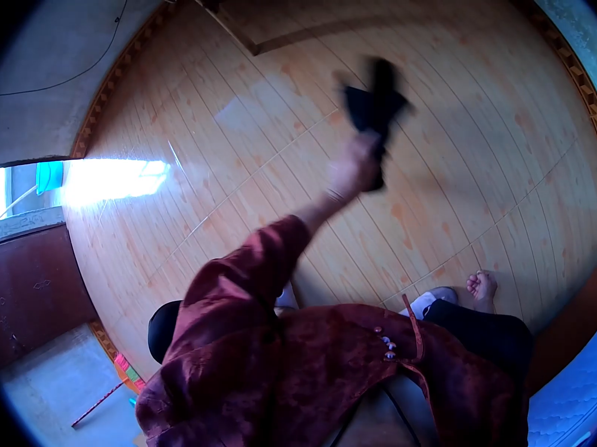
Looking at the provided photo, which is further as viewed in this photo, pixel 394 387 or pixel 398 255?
pixel 398 255

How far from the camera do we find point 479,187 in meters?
0.468

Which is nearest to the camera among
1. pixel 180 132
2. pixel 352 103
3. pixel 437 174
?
pixel 352 103

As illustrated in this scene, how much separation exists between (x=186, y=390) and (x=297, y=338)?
15.5 cm

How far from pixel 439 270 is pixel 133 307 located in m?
1.386

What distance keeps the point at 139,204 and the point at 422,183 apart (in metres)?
1.031

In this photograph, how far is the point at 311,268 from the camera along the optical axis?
62.9 cm

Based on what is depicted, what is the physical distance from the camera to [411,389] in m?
0.186

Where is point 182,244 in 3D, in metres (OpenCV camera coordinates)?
(-0.417, 0.077, 0.750)

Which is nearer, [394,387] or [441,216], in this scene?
[394,387]

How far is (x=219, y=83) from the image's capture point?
24.14 inches

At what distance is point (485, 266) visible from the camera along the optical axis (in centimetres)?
49.1

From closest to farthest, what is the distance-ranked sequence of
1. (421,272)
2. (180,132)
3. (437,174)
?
(437,174) < (421,272) < (180,132)

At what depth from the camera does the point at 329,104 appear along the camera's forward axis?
53.7 centimetres

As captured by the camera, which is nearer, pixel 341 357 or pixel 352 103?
pixel 341 357

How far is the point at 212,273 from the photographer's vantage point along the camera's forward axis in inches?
11.67

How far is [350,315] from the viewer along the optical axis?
302mm

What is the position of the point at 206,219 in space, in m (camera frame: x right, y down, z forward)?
(-0.299, -0.012, 0.702)

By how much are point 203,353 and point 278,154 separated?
529 millimetres

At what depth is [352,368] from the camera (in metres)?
0.202

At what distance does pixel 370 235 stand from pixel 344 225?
72 millimetres

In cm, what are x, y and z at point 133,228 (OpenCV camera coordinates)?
(-74.2, 2.5, 83.2)

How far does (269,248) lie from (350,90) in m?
0.346
